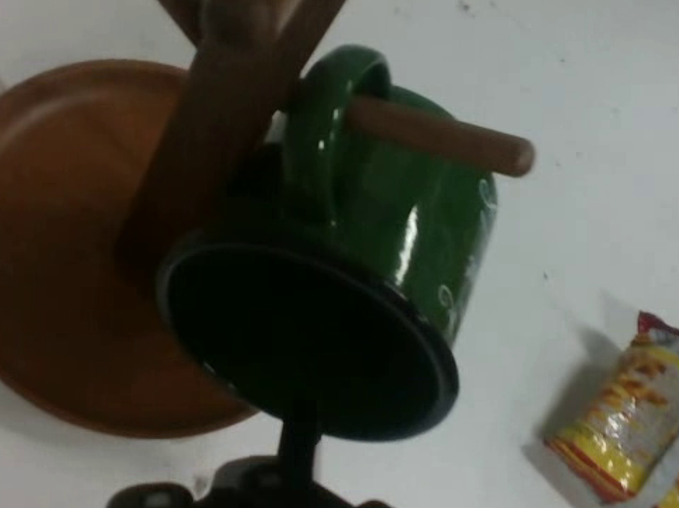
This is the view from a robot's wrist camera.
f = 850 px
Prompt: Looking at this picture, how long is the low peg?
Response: About 46 millimeters, I think.

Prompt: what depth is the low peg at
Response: I'd say 198 millimeters.

